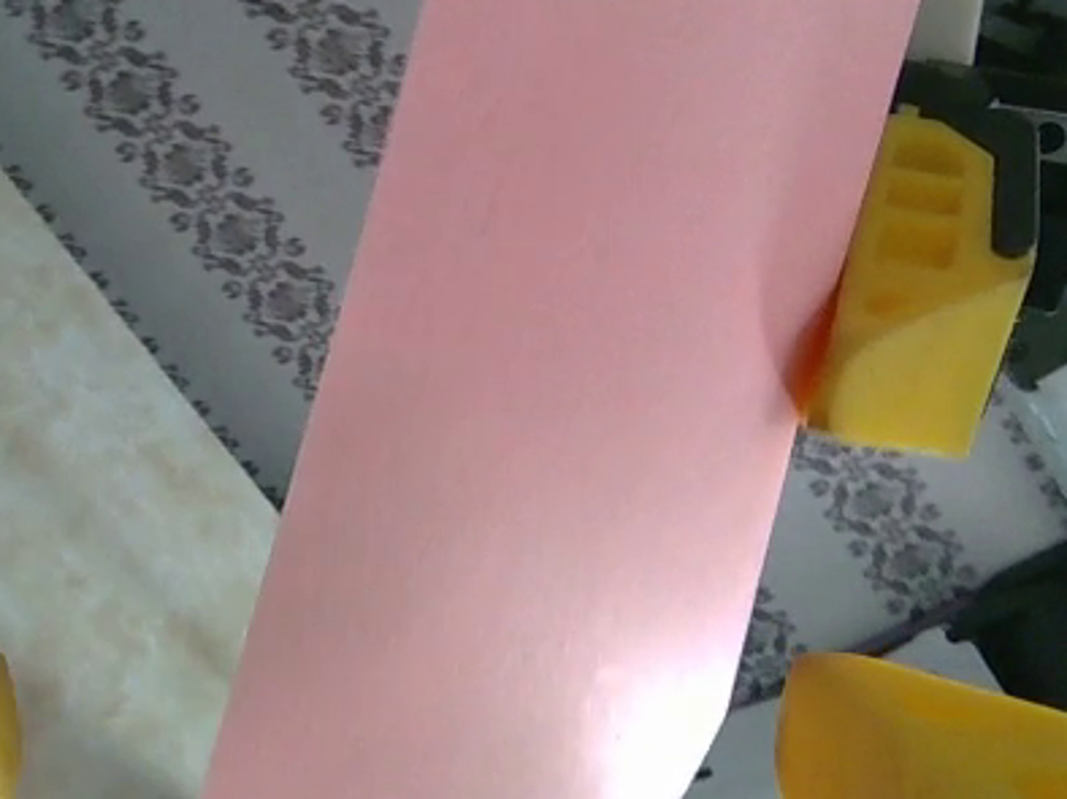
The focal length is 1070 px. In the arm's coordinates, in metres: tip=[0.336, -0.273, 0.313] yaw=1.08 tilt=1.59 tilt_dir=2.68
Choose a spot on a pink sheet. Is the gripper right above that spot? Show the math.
Pink sheet: pixel (445, 629)
Going straight down, the gripper lands at: (299, 758)
Offset right in the picture: about 0.003 m
Offset up in the picture: about 0.011 m
Picture right, in the arm's axes = (cos(yaw), sin(yaw)) = (cos(1.08), sin(1.08)) = (0.471, 0.882)
Picture up, in the arm's axes = (-sin(yaw), cos(yaw)) = (-0.882, 0.471)
Move = offset right * picture right + offset up * picture up = 0.003 * (0.471, 0.882) + 0.011 * (-0.882, 0.471) = (-0.008, 0.008) m
New position = tip + move = (0.336, -0.273) + (-0.008, 0.008) = (0.328, -0.265) m
Distance to move = sqrt((-0.008)^2 + 0.008^2) = 0.011 m
Lined up (within 0.02 m)? 0.011 < 0.02, so yes
